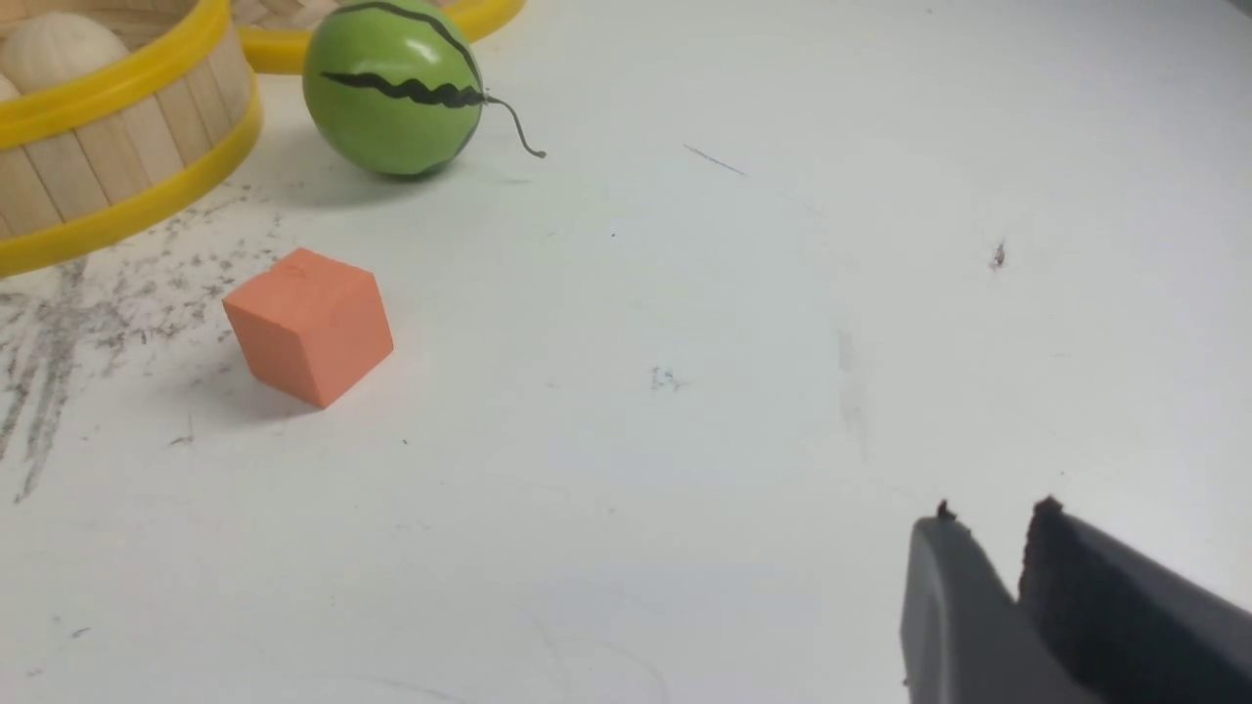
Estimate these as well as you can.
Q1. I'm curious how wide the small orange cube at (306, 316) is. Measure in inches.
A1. 2.1 in

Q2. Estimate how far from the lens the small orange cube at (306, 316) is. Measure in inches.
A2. 11.3 in

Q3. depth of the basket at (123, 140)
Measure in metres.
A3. 0.364 m

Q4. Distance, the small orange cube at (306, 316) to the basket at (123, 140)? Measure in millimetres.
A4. 150 mm

